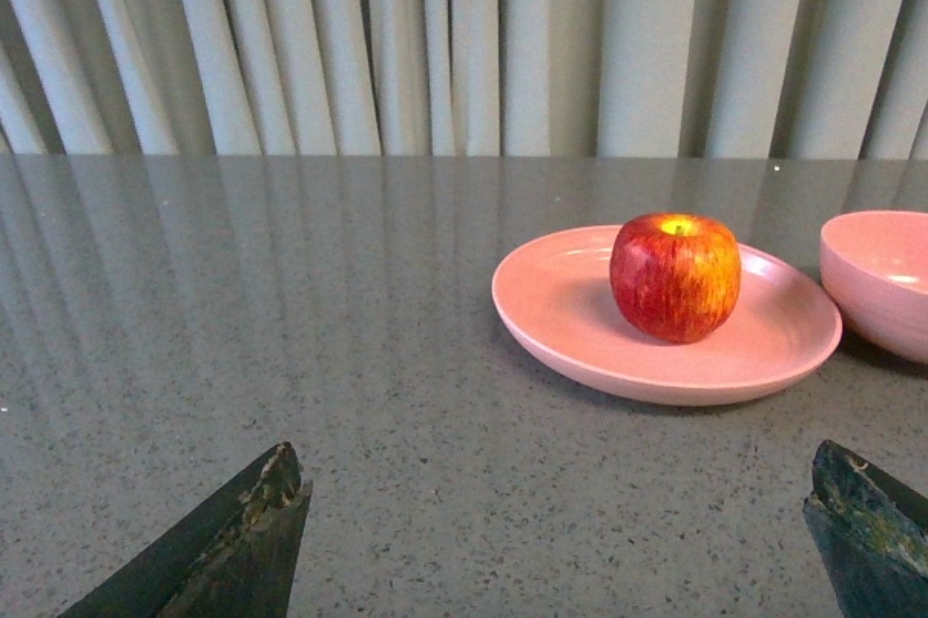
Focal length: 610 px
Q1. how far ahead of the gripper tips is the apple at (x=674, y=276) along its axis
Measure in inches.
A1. Estimated 8.0 in.

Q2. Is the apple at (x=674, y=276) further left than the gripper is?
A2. no

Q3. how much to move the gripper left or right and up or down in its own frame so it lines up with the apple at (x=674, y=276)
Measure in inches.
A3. The in-plane displacement from the gripper axis to the apple at (x=674, y=276) amounts to 3.3 in to the right and 2.6 in down.

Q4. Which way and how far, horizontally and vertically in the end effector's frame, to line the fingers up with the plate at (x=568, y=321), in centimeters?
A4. You'd move 3.8 cm to the right and 11.4 cm down.

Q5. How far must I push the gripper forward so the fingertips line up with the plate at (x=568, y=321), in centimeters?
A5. Around 24.0 cm to go.

